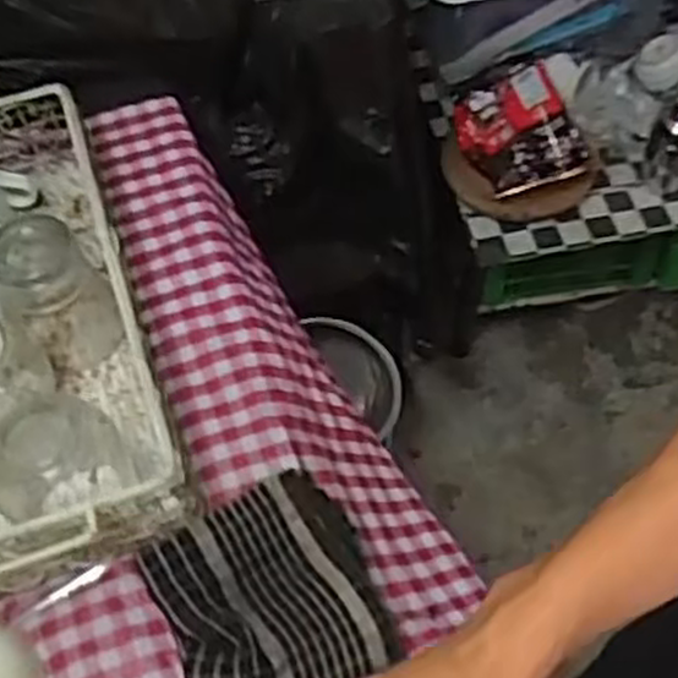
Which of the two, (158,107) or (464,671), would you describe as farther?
(158,107)

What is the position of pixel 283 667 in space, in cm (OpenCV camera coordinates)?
(-3.6, 21.0, 60.8)

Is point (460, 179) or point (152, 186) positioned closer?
point (152, 186)

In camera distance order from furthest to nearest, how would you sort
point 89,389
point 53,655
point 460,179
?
point 460,179 > point 89,389 > point 53,655

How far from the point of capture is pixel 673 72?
1.30 m

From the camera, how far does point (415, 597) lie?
70.0cm

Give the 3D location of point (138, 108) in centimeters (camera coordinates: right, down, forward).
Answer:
(-18.5, -21.3, 89.5)

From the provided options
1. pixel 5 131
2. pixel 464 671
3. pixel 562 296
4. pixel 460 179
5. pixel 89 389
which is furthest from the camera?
pixel 562 296

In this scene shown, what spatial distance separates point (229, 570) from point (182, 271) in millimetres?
268

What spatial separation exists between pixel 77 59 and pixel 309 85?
9.68 inches

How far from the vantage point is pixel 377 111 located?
1.05m

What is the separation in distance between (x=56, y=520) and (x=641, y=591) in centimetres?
36.9

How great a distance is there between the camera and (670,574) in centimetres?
40.6

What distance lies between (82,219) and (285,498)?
32.3 centimetres

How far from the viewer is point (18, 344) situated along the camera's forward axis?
74.9 centimetres

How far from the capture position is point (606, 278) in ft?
4.92

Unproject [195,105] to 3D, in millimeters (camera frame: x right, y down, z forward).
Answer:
(-145, -235, 976)

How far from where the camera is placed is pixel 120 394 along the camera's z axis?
73.7cm

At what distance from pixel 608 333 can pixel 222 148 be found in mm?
859

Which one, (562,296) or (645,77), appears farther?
(562,296)

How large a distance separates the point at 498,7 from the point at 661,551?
1015mm

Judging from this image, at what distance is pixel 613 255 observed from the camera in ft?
4.68

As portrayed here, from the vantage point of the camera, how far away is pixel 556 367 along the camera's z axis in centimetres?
163.6
